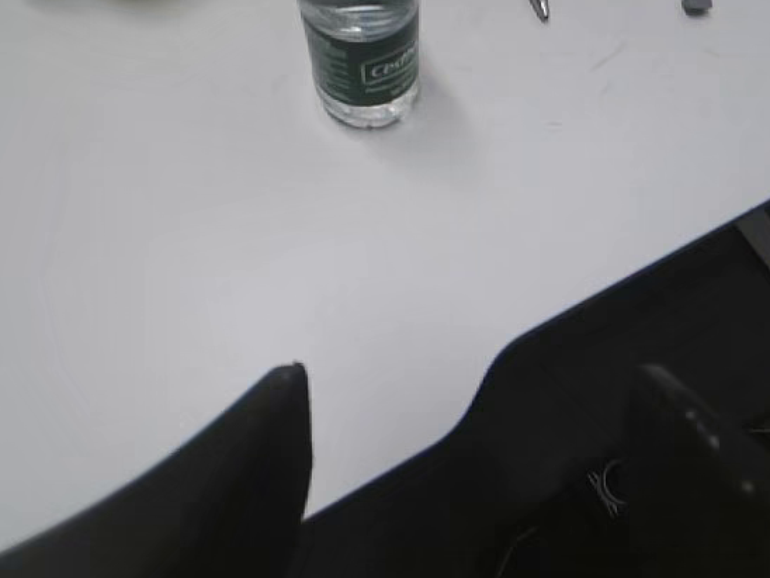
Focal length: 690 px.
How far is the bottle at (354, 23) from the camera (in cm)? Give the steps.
Real span: about 5.3 cm
Opposite edges: (302, 23), (419, 23)
Span in pixels = 419 - 302 = 117 px
Distance from the camera = focal length * real span / span in pixels = 690 * 5.3 / 117 = 31.3 cm
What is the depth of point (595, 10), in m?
0.427
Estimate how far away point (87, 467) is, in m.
0.307
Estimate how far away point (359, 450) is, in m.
0.315
